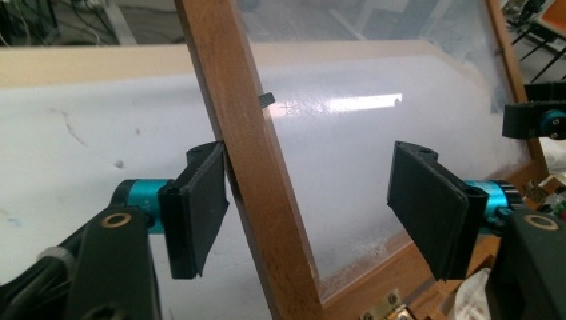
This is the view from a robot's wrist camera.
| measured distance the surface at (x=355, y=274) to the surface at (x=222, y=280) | 2.9 in |
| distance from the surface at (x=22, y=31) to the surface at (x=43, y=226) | 56.0 in |
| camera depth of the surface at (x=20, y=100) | 8.1 in |
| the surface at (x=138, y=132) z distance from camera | 8.4 in |
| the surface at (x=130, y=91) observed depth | 9.5 in |
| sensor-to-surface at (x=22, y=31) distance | 44.3 in |
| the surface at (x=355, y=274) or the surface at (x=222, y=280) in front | the surface at (x=355, y=274) |
